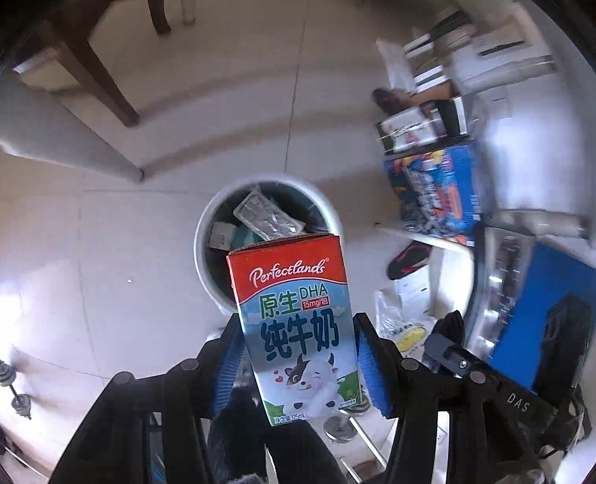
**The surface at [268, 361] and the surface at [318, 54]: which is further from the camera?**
It would be the surface at [318, 54].

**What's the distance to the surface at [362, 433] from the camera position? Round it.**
About 68 centimetres.

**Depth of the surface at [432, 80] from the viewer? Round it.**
Depth: 68 centimetres.

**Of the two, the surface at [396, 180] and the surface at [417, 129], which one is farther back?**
The farther one is the surface at [396, 180].

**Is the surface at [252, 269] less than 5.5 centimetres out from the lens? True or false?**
false

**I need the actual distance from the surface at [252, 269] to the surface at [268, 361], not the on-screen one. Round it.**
About 4 centimetres, straight-line.

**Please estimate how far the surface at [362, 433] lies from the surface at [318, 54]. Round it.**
The distance is about 140 centimetres.

